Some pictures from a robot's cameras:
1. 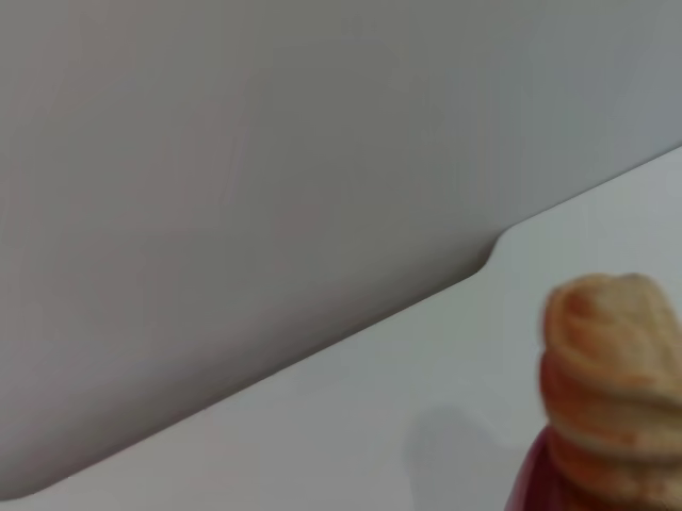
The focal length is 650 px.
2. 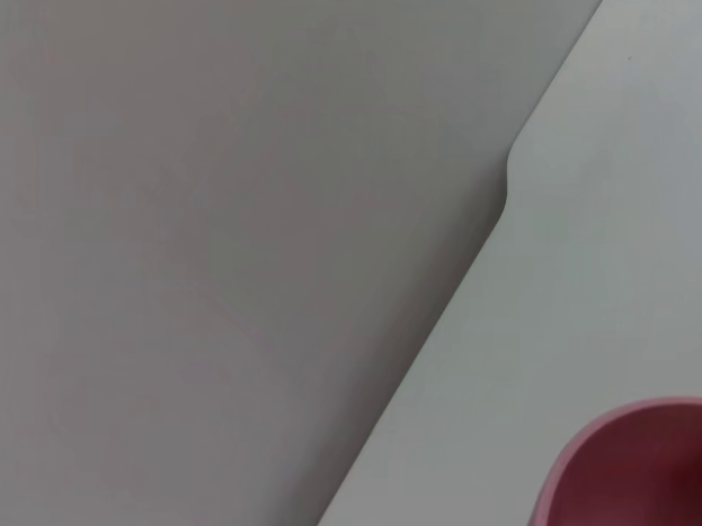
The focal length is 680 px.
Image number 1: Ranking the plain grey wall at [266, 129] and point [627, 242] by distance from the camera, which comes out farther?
point [627, 242]
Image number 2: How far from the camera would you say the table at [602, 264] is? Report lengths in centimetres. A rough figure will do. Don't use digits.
thirty-nine centimetres
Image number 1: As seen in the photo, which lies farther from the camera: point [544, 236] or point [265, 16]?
point [544, 236]
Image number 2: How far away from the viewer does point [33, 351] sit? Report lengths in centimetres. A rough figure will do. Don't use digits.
twenty-nine centimetres
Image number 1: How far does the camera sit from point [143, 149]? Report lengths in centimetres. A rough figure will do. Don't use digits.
twenty-nine centimetres
